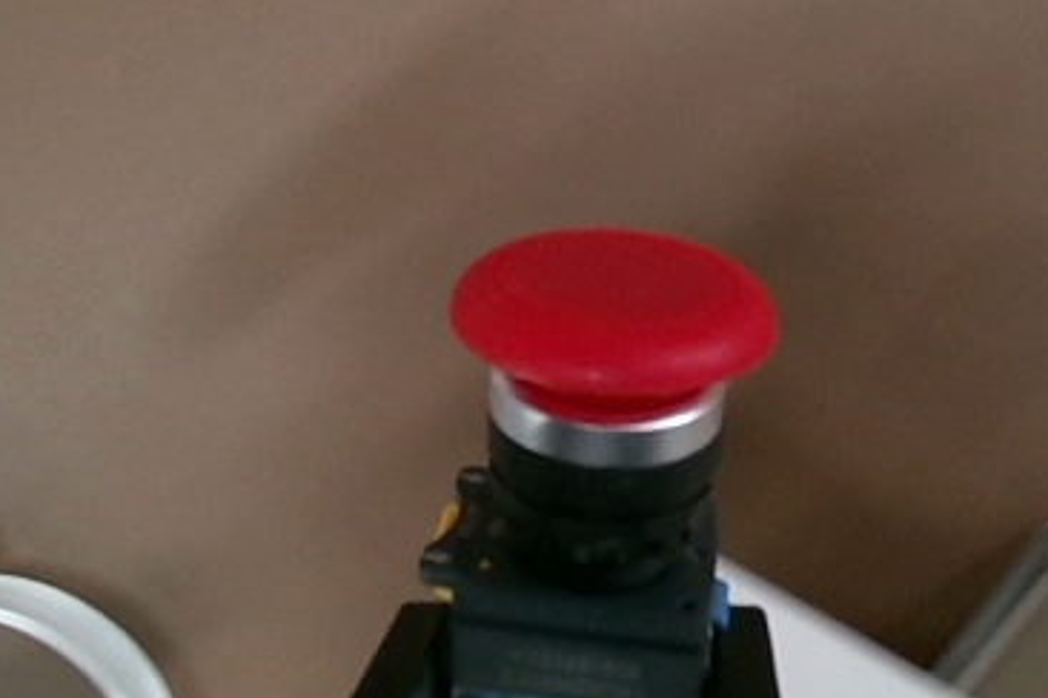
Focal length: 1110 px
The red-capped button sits one hundred twenty-eight millimetres from the camera.
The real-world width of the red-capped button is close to thirty-nine millimetres.
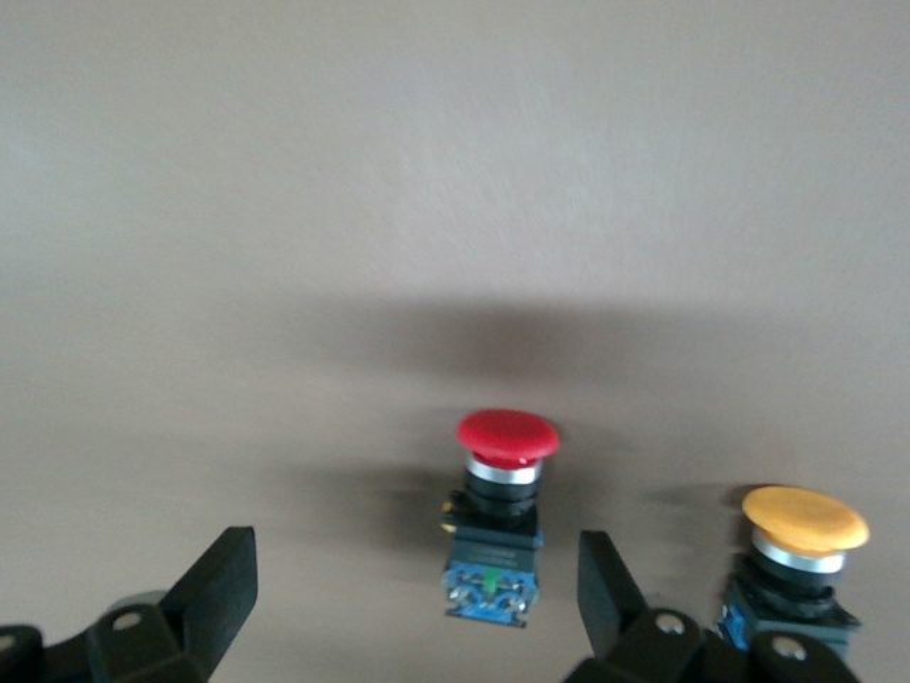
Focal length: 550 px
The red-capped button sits two hundred one millimetres from the camera.
